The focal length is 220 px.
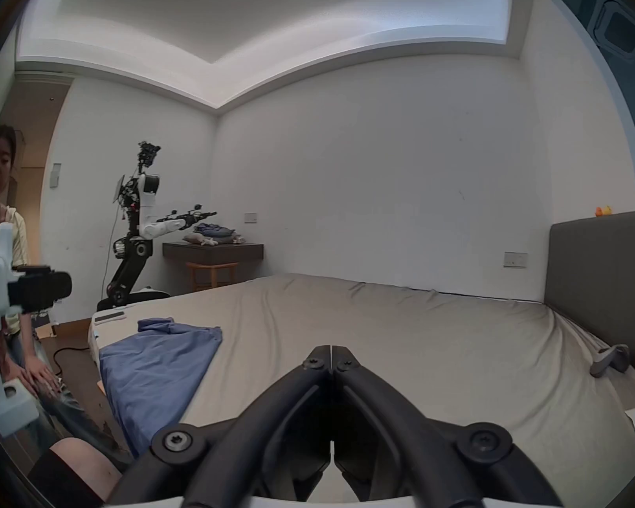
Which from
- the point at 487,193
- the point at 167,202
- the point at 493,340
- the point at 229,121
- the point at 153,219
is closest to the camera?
the point at 493,340

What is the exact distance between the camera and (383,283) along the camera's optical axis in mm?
1488

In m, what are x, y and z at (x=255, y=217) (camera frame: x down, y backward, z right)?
(-0.347, -2.039, -0.590)

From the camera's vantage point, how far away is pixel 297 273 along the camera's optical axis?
6.033 ft

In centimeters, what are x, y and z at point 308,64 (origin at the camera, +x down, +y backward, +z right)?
(-170.0, -152.9, -11.3)

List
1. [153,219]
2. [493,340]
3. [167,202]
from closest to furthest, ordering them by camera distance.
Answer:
1. [493,340]
2. [153,219]
3. [167,202]

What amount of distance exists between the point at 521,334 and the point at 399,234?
0.974 metres

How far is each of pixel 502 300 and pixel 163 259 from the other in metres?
2.890

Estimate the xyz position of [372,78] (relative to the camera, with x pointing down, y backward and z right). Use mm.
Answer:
(-1415, -1398, 417)

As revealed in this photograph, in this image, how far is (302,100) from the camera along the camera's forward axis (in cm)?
172.0

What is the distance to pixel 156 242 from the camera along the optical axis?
1.910 metres

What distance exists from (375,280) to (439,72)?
5.511 ft

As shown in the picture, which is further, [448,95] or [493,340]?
[448,95]

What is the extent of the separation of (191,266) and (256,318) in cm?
103.9

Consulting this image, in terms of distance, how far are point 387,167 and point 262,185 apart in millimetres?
1142

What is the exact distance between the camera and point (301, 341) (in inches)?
27.10

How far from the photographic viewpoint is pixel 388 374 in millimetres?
495

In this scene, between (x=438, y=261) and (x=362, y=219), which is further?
(x=362, y=219)

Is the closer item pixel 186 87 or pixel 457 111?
pixel 457 111

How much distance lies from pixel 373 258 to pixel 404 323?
73.3 centimetres

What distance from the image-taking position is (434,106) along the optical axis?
1201mm

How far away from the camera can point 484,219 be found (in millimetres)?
1129

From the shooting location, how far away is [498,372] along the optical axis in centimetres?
41.2
